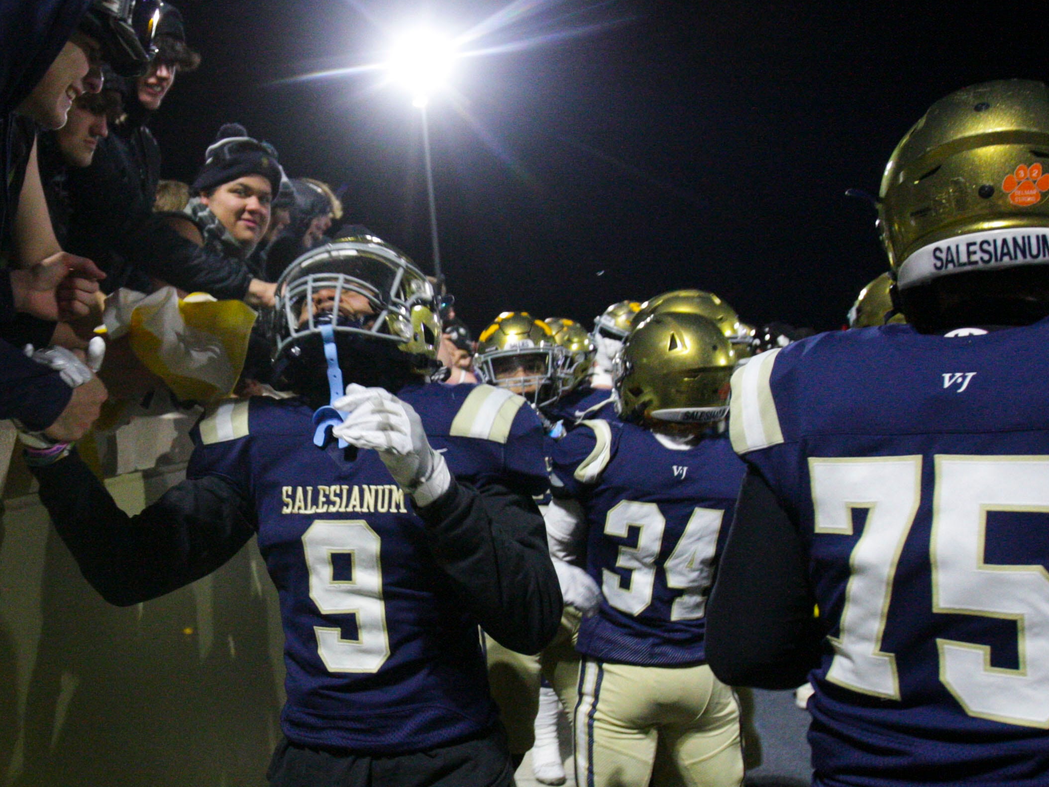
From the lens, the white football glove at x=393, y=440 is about 1.023 meters away.
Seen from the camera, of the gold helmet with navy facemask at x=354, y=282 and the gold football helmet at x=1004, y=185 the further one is the gold helmet with navy facemask.
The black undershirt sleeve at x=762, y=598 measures 0.121 meters across.
